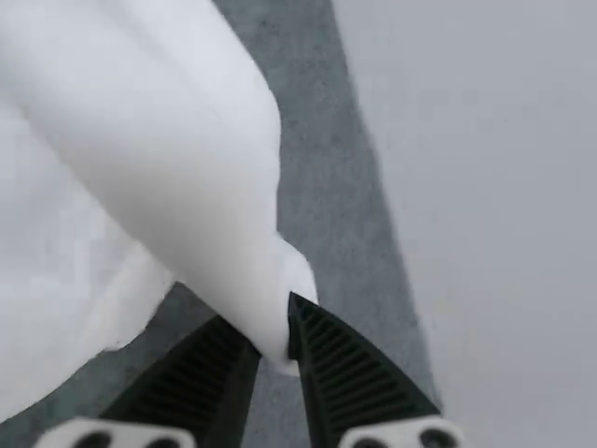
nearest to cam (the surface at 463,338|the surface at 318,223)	The surface at 318,223
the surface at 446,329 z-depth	47.7 cm
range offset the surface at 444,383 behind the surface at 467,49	17.5 cm
